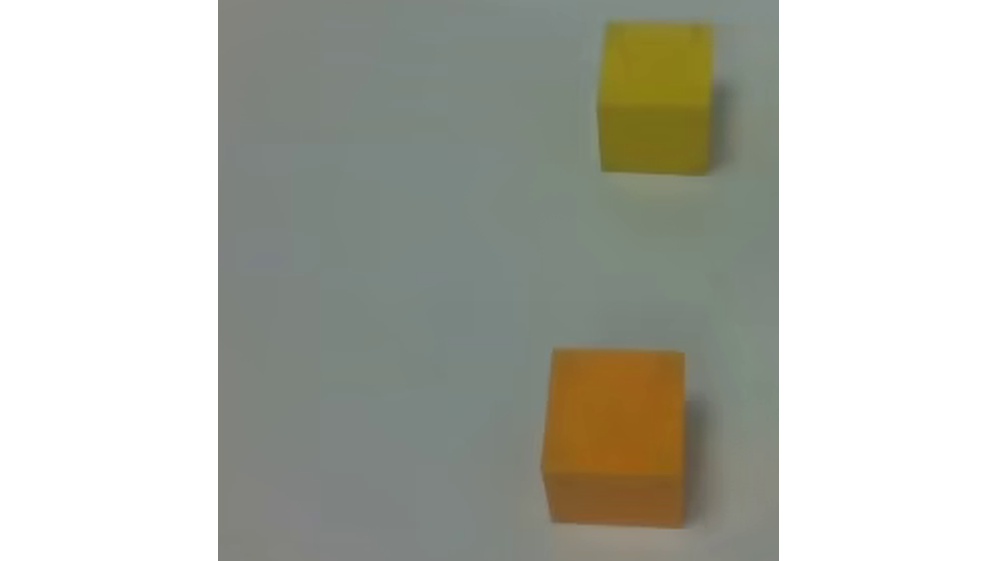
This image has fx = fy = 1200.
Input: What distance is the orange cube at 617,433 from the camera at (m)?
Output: 0.350 meters
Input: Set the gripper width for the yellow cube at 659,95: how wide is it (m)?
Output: 0.039 meters
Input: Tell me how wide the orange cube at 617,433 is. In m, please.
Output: 0.041 meters
